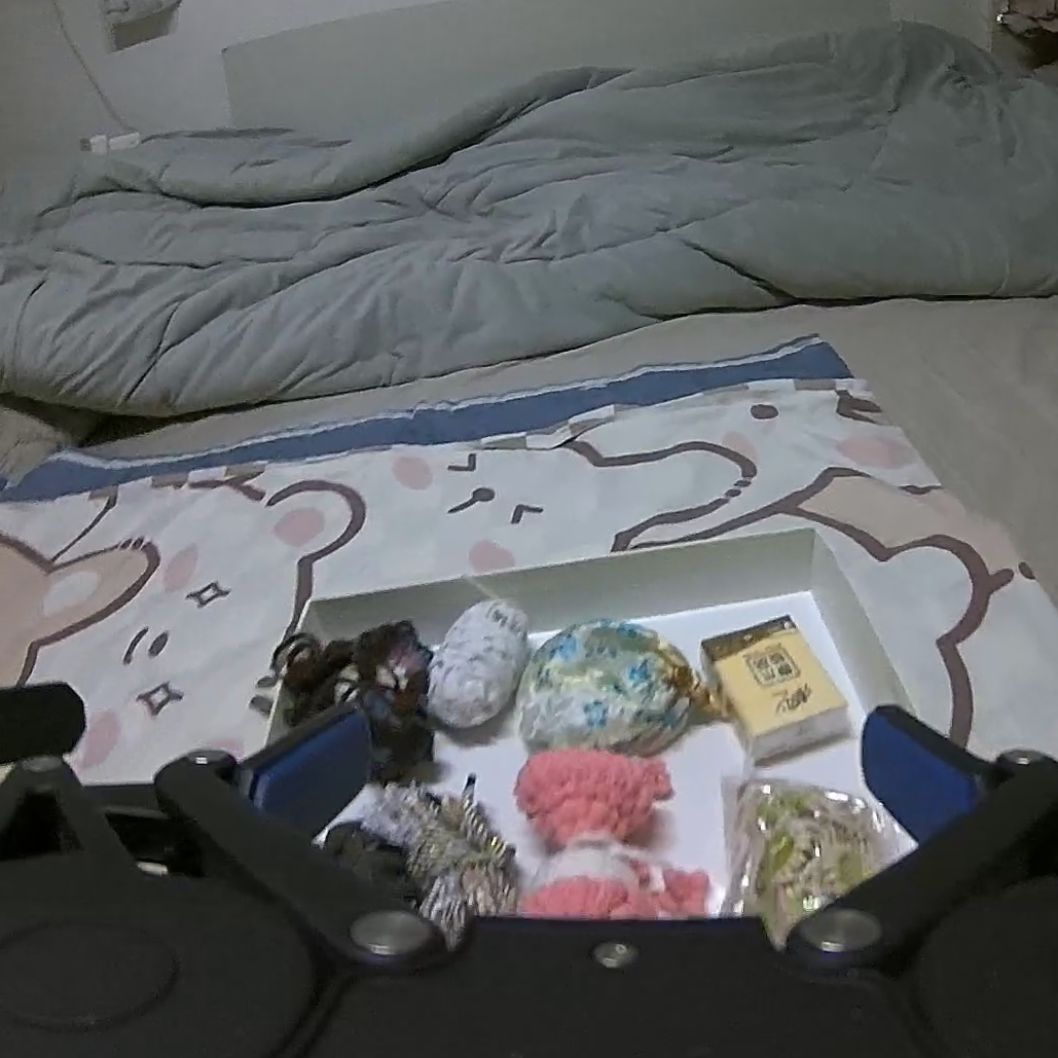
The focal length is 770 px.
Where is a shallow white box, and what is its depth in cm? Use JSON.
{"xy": [607, 575], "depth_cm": 45.2}
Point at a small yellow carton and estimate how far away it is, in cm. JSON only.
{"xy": [781, 695], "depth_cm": 37.3}
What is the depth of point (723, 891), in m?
0.316
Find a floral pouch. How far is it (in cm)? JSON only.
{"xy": [607, 695], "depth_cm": 37.8}
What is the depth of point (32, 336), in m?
0.648
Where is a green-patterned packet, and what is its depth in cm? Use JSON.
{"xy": [802, 849], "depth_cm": 29.5}
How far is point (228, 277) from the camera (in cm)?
77.3
